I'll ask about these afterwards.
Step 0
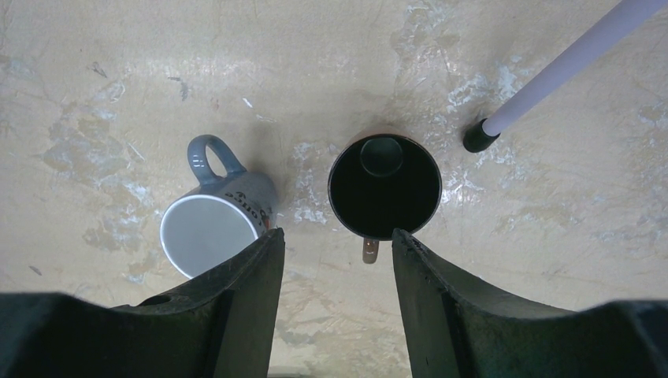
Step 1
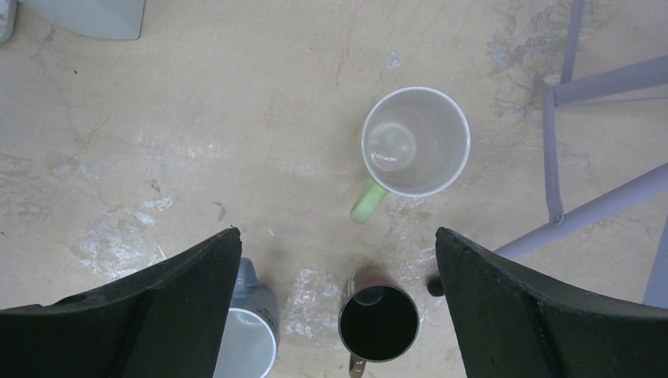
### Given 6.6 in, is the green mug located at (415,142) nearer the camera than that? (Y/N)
N

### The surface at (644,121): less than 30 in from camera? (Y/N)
Y

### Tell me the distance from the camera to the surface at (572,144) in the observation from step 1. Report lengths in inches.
about 14.3 in

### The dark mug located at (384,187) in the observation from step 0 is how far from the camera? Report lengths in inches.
about 10.9 in

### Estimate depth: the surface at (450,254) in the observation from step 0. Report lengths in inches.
about 12.3 in

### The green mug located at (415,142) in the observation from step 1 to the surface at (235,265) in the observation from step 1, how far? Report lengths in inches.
about 9.8 in

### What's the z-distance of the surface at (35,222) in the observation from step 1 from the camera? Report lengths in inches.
about 13.5 in

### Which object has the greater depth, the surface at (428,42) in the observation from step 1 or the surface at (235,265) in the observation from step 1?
the surface at (428,42) in the observation from step 1

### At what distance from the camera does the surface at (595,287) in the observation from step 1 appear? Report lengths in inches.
about 14.9 in

